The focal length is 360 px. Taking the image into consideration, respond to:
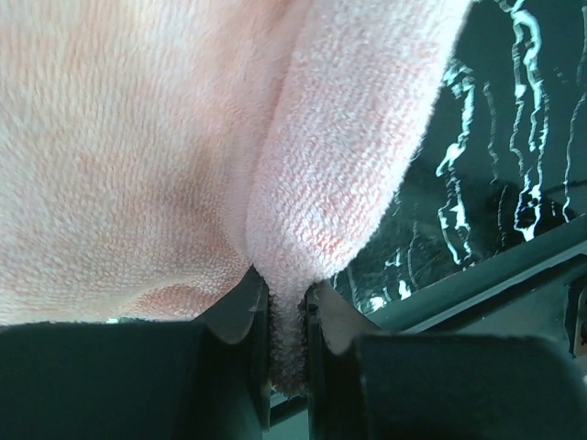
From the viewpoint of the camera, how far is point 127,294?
154 millimetres

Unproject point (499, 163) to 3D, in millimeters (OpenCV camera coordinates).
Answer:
(125, -37, 217)

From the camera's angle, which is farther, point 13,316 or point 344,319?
point 13,316

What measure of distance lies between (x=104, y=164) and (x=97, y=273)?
1.80 inches

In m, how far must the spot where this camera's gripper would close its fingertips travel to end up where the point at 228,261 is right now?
0.03

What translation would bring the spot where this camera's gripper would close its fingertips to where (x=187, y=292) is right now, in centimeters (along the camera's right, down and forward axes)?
(-4.6, 1.2, 1.0)

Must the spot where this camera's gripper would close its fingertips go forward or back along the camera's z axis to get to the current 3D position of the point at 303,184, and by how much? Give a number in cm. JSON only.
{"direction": "back", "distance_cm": 3.0}

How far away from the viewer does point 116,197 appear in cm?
14.8

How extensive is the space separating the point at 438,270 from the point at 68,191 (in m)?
0.20

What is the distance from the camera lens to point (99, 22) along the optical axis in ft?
0.41

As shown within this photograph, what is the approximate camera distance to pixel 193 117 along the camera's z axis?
149mm

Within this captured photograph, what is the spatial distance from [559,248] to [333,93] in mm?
248

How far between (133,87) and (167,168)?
0.03m

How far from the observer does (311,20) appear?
0.12m

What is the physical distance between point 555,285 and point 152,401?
0.32 m

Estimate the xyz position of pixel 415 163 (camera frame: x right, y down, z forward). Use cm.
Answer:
(6.6, -3.3, 19.5)

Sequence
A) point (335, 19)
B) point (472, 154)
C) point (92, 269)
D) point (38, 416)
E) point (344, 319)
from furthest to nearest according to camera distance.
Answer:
1. point (472, 154)
2. point (92, 269)
3. point (335, 19)
4. point (344, 319)
5. point (38, 416)

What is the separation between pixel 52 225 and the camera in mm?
141

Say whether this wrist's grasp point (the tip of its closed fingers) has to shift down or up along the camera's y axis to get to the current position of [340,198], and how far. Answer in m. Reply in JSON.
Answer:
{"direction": "up", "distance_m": 0.028}

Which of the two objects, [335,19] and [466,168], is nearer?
[335,19]

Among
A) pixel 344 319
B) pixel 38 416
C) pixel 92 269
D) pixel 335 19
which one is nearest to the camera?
pixel 38 416

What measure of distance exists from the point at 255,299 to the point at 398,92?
0.08 meters

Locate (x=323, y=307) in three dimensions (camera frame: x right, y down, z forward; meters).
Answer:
(0.007, 0.022, 0.094)

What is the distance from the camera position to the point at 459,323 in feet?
0.80

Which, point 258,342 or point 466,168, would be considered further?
point 466,168

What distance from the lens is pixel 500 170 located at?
21.9 centimetres

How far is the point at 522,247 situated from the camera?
246 mm
